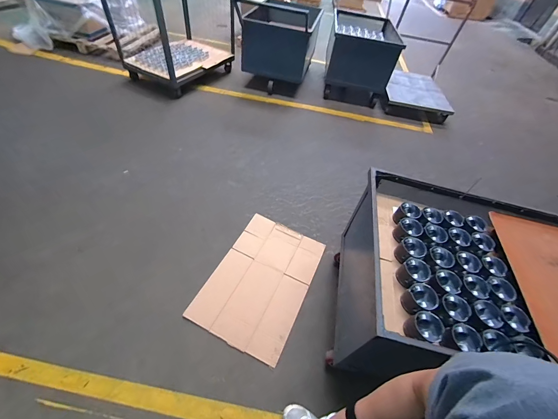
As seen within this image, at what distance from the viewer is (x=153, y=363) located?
1139 millimetres

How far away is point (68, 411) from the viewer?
101.2 centimetres

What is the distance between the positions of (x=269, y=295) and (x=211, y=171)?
3.671 ft

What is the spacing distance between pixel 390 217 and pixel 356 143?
1501 millimetres

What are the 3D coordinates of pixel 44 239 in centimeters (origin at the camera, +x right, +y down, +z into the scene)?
(-126.7, 16.2, 138.7)

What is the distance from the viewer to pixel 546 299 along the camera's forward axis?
102.2cm

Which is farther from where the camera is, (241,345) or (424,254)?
(241,345)

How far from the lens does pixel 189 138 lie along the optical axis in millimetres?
2451

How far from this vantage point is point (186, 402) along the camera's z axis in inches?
42.34

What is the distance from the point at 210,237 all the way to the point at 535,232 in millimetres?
1577

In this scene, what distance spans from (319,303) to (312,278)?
148 mm

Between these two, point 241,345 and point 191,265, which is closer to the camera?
point 241,345

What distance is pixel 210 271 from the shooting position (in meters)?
1.427

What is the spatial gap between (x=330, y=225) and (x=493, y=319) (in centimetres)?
103.2

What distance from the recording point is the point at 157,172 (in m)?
2.051

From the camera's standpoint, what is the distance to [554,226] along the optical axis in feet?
3.648

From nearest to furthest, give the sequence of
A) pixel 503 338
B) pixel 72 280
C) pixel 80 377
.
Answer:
1. pixel 503 338
2. pixel 80 377
3. pixel 72 280

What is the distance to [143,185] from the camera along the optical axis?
6.181 feet

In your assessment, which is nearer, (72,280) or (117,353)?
(117,353)

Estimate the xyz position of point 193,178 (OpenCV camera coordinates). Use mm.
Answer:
(-661, -243, 1986)

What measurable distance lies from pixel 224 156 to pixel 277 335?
4.886 ft

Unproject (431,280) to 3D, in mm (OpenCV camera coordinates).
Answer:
(534, 247, 898)

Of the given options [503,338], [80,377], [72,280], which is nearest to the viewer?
[503,338]
